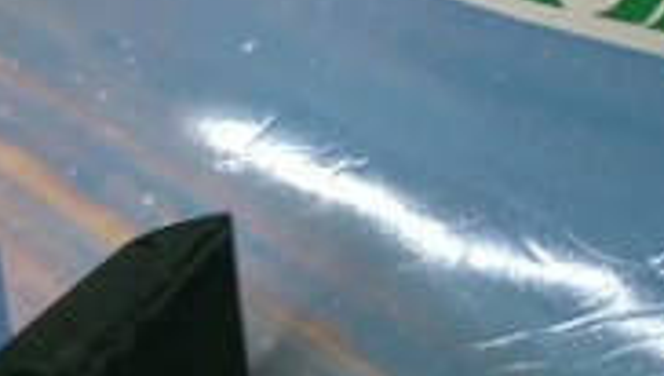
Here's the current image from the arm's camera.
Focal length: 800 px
Along the viewing direction, how far away is the magazine at pixel 457,188? I need it in inches. No need to be exact.

4 inches.

Pixel 446,180 or pixel 224,89: which one is nearer the camera?

Pixel 446,180.

How far away from the viewer does pixel 144,140 sit? I need it in inches. No need to be exact.

5 inches.

Where along the depth axis is pixel 534,144, counting from the camera? I need it in inches. No need to be exact.

4 inches.

how far away is pixel 614,220 from the camera in this shot
I need it in inches. No need to be exact.

4 inches.

For this image, is pixel 363,177 less than 6 inches away from the camera? True or false?

True.

